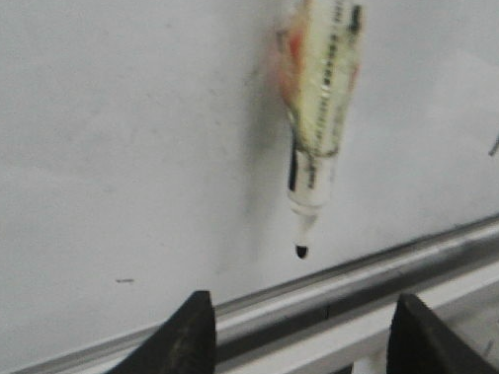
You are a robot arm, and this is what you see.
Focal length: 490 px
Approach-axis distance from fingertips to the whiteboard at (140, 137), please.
44 mm.

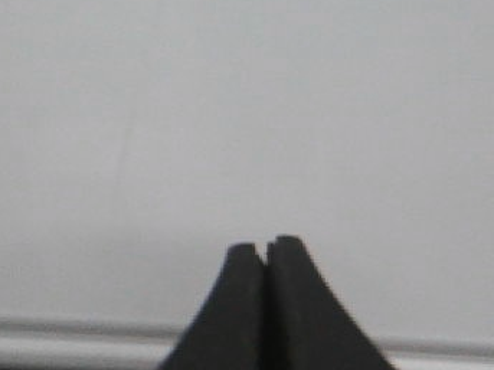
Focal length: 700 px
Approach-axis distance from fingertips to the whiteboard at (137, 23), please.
125 mm.

